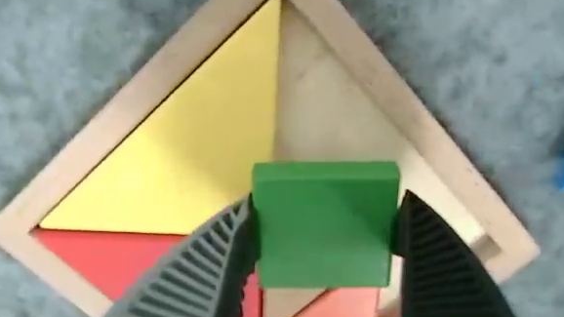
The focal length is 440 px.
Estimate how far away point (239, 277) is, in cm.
9.9
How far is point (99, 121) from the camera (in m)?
0.12
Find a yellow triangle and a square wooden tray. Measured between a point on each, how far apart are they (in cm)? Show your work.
Yellow triangle: pixel (187, 152), depth ≈ 12.0 cm
Square wooden tray: pixel (408, 114), depth ≈ 11.8 cm
Offset in the image plane ≈ 6.0 cm
Depth offset = 12.0 - 11.8 = 0.2 cm
Total distance = √(offset in the image plane² + depth offset²) = √(6.0² + 0.2²) = 6.0 cm
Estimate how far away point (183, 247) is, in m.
0.10
